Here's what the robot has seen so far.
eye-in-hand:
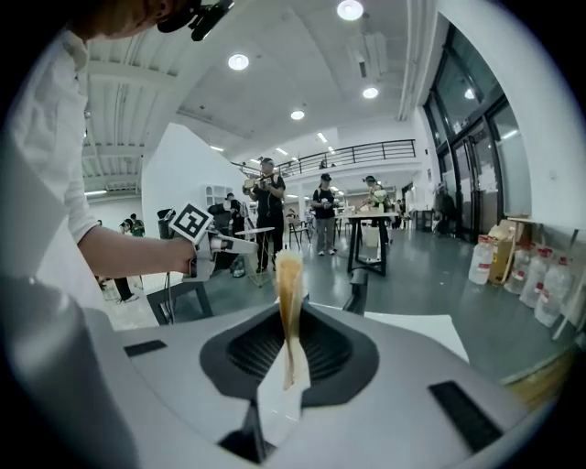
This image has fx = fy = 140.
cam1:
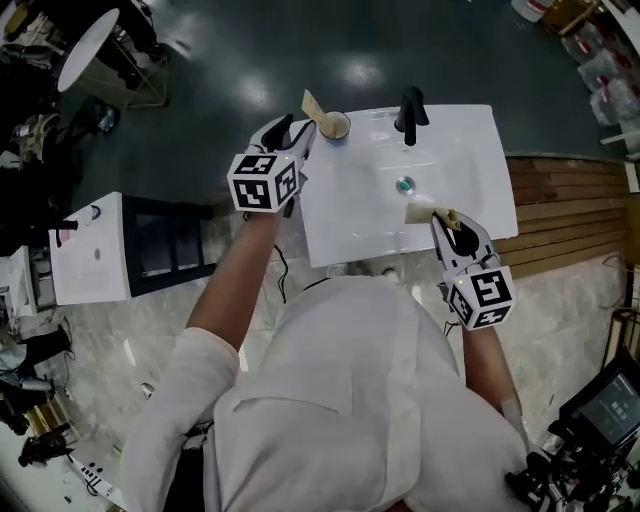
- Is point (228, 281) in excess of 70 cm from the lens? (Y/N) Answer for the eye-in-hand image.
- Y.
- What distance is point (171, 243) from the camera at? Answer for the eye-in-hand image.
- 22 cm.
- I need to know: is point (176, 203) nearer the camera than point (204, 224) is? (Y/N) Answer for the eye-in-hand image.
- N.
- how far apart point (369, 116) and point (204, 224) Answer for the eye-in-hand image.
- 768 cm.
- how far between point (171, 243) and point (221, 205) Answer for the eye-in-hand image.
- 242 cm.
